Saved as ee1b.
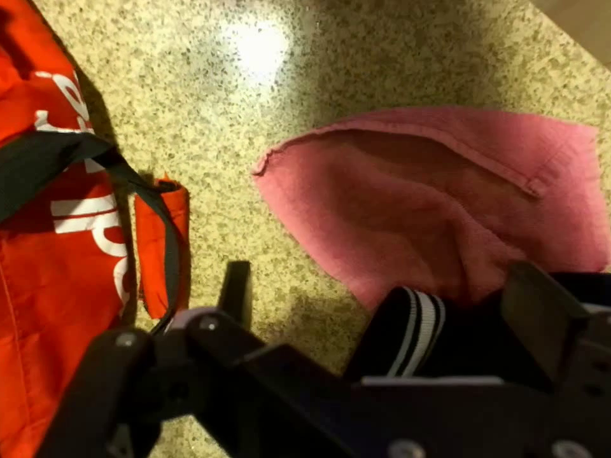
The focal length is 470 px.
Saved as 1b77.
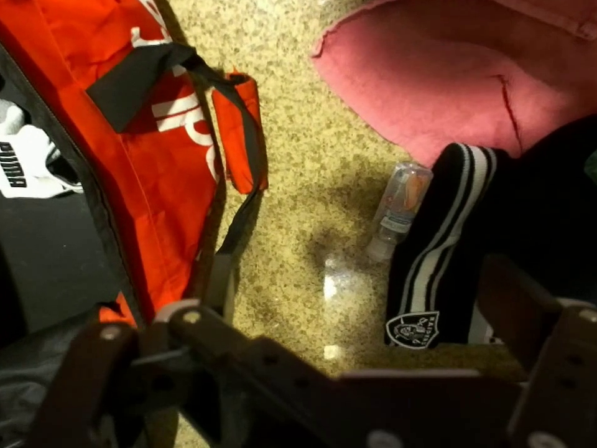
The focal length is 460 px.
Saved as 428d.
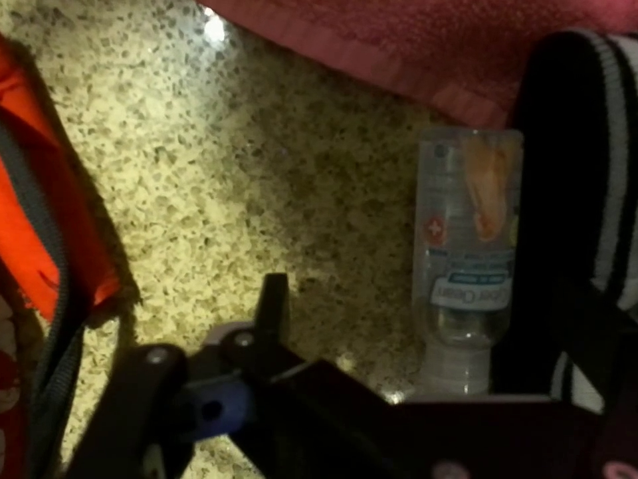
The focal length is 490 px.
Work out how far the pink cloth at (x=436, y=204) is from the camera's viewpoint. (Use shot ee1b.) Approximately 14.0 in
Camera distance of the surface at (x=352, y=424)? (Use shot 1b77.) Approximately 2.9 in
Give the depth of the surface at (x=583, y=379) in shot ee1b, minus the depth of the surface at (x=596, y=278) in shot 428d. -2.4 in
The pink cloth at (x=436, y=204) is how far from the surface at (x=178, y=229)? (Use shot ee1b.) Approximately 7.8 in
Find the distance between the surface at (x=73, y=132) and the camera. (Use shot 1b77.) Approximately 11.5 in
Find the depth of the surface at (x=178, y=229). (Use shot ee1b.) Approximately 14.2 in
